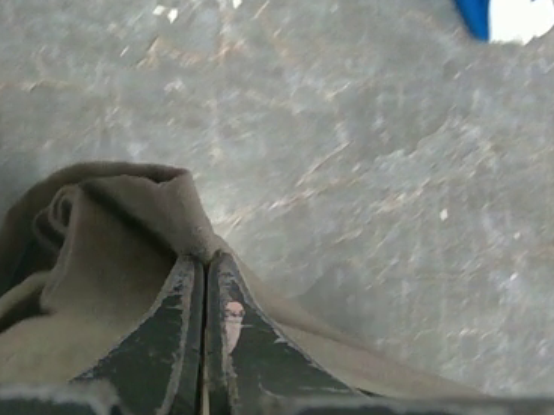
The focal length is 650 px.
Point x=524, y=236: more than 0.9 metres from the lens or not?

no

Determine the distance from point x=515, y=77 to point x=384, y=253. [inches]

roughly 5.8 inches

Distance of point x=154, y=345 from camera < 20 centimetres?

yes

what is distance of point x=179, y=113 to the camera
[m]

Depth: 0.246 metres.

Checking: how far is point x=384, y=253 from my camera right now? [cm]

32.6 centimetres, roughly.

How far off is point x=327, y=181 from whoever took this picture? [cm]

It's 29.8 centimetres away.

